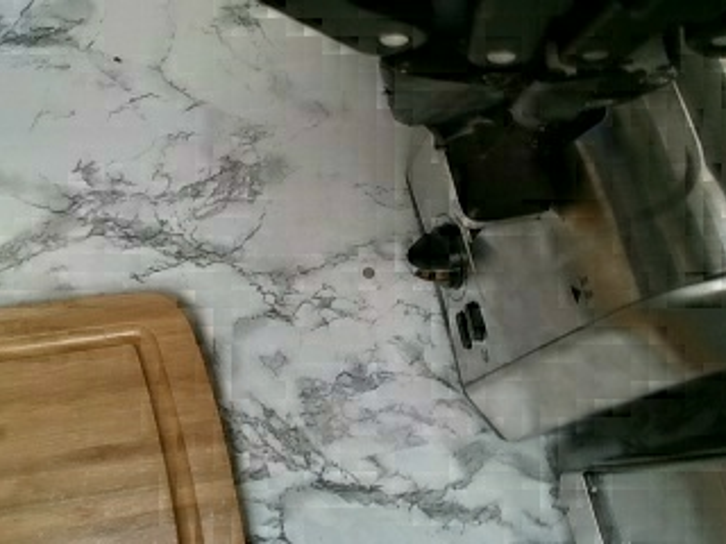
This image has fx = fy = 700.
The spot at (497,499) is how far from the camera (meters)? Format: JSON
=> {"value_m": 0.328}
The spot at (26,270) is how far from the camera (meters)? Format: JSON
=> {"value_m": 0.327}
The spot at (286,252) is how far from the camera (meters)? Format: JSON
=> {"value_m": 0.349}
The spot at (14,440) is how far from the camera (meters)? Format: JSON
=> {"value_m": 0.286}
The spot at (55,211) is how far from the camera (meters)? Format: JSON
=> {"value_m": 0.338}
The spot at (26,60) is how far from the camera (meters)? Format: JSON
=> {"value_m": 0.360}
